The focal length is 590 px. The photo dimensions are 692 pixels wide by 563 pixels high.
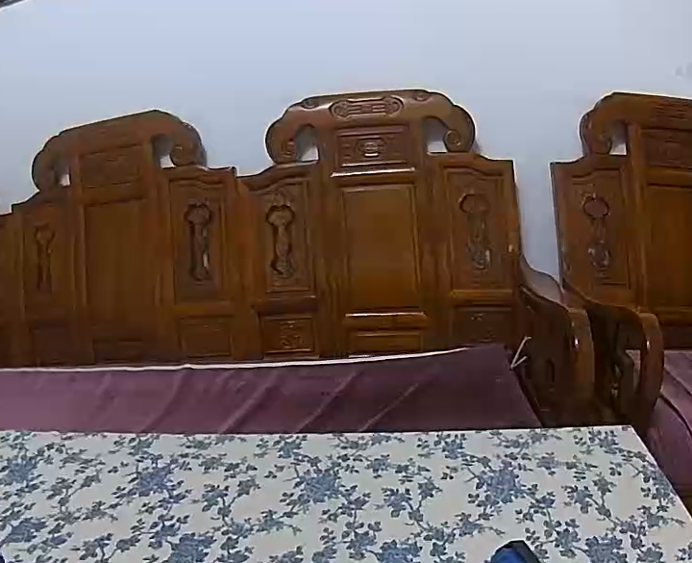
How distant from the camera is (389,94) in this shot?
1459 millimetres

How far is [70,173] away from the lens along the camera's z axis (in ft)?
5.10

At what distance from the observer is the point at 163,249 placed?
1535mm

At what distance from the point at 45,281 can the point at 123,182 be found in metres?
0.38

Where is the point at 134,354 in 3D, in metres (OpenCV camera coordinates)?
(-0.575, 0.192, 1.531)

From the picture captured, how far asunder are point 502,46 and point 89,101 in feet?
3.71

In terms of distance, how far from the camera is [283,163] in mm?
1507

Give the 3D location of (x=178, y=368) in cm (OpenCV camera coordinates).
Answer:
(-42.3, 21.5, 144.4)

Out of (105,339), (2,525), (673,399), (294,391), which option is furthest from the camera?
(105,339)

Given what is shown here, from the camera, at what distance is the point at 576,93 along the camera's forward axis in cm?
142.5

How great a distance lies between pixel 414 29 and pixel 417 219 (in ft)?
1.64

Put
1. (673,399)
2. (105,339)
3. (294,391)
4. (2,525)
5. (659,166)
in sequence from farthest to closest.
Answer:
(105,339), (659,166), (294,391), (673,399), (2,525)

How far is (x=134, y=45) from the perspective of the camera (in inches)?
58.97

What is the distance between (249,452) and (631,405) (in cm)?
63.9

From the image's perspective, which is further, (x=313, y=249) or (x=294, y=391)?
(x=313, y=249)

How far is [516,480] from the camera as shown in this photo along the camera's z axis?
70.0 centimetres

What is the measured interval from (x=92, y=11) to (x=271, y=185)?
2.474 ft

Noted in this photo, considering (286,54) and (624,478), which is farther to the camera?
(286,54)

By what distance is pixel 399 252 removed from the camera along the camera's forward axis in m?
1.47

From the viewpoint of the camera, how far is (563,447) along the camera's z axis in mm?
771

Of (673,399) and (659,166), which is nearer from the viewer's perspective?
(673,399)

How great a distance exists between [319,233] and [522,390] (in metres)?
0.63

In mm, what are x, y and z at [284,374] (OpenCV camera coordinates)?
(-143, 215, 1355)
